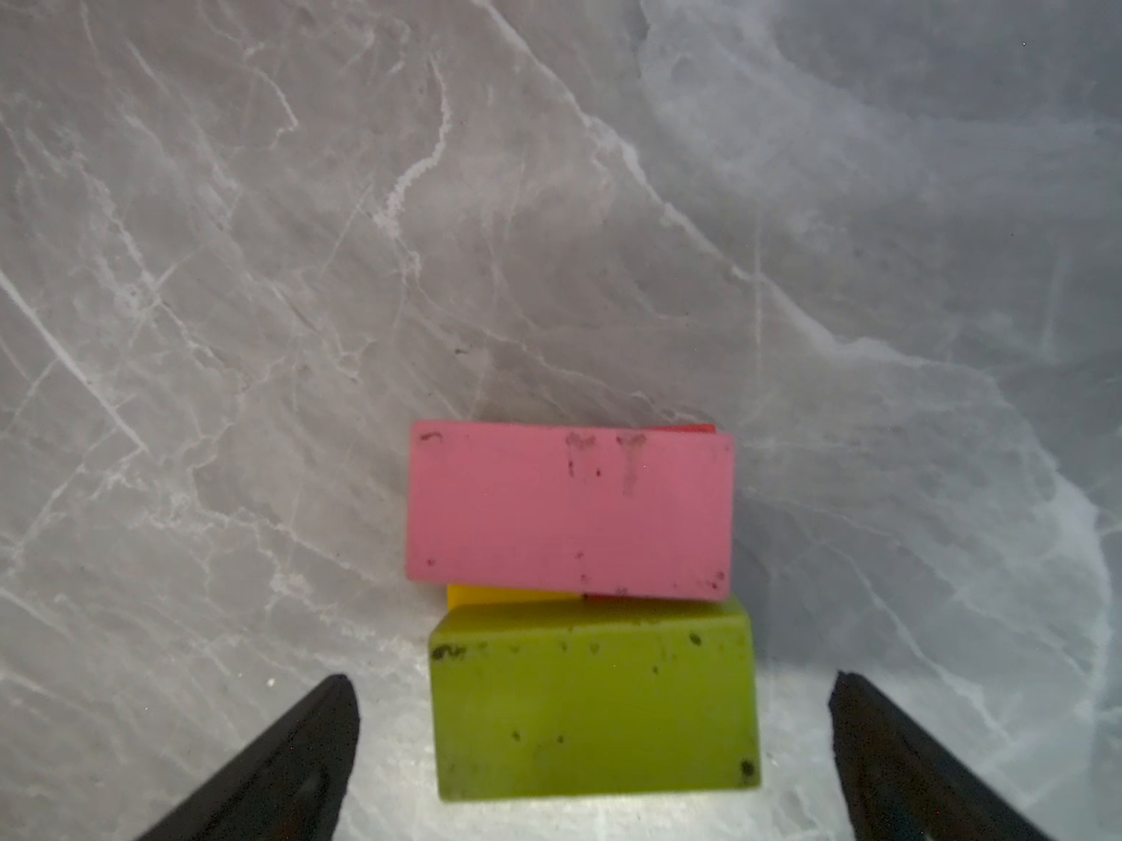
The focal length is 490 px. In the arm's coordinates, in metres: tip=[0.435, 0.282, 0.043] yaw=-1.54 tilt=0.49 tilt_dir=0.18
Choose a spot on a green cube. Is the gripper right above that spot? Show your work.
Green cube: at (587, 696)
Spot straight below the gripper: (588, 701)
Gap right in the picture ≈ 0.000 m
Gap up in the picture ≈ 0.004 m
Picture right, in the arm's axes = (cos(yaw), sin(yaw)) = (cos(-1.54), sin(-1.54)) = (0.031, -1.000)
Picture up, in the arm's axes = (-sin(yaw), cos(yaw)) = (1.000, 0.031)
Move = gap right × picture right + gap up × picture up = 0.000 × (0.031, -1.000) + 0.004 × (1.000, 0.031) = (0.004, 0.000) m
Goal = tip + move = (0.435, 0.282) + (0.004, 0.000) = (0.439, 0.282) m
Distance to move = √(0.004² + 0.000²) = 0.004 m
Lined up (within 0.02 m)? 0.004 < 0.02, so yes
